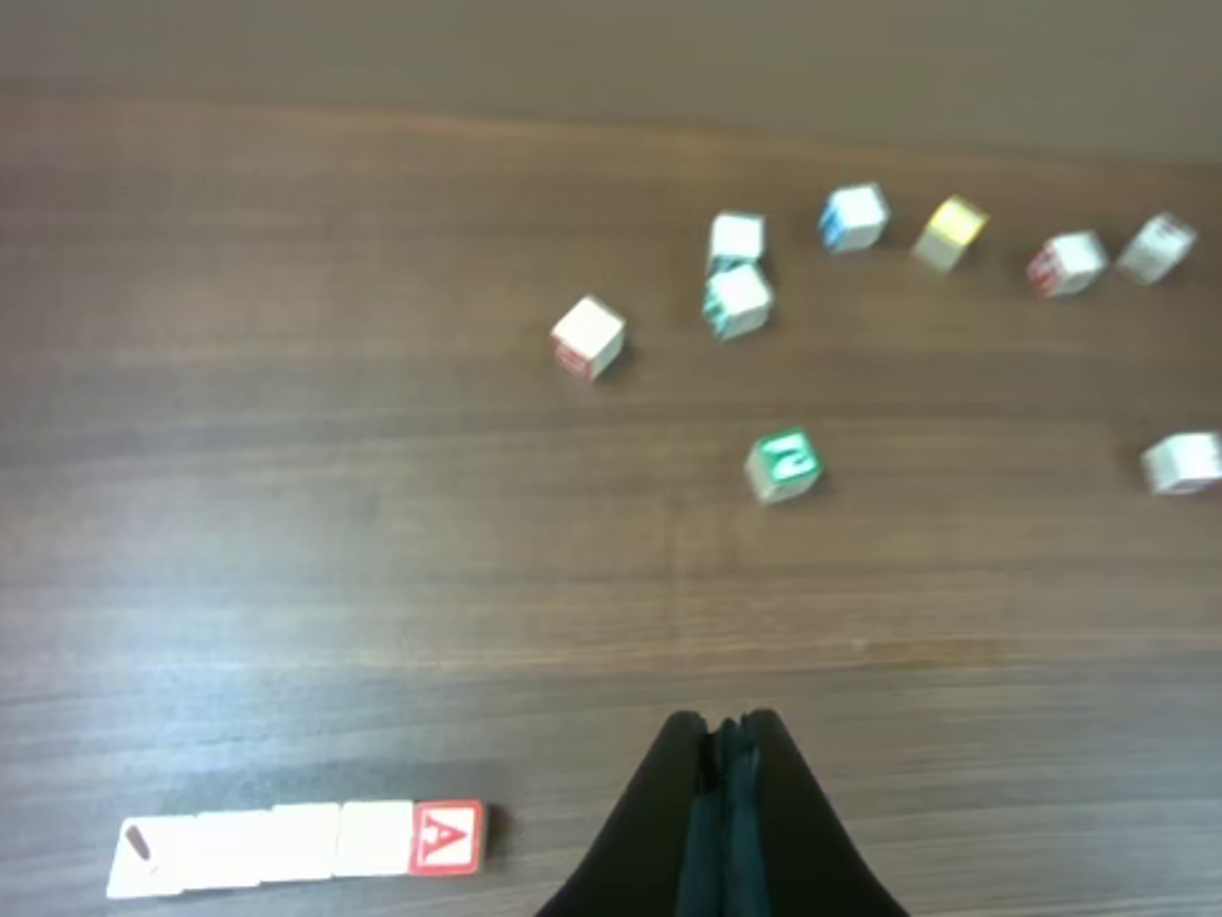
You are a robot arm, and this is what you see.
**width of the whitish drawn-on cube seen at column 589, row 332?**
For the whitish drawn-on cube seen at column 589, row 332, the width is 1.7 inches.

**What's the camera depth reading for the green-faced cube seen at column 782, row 467?**
Measured from the camera, the green-faced cube seen at column 782, row 467 is 18.3 inches away.

**How far off is the whitish drawn-on cube seen at column 589, row 332 from whoever took this picture?**
The depth of the whitish drawn-on cube seen at column 589, row 332 is 18.9 inches.

**Ignore everything else; how wide is the green-faced cube seen at column 782, row 467?**
To grasp the green-faced cube seen at column 782, row 467, the gripper must open about 1.6 inches.

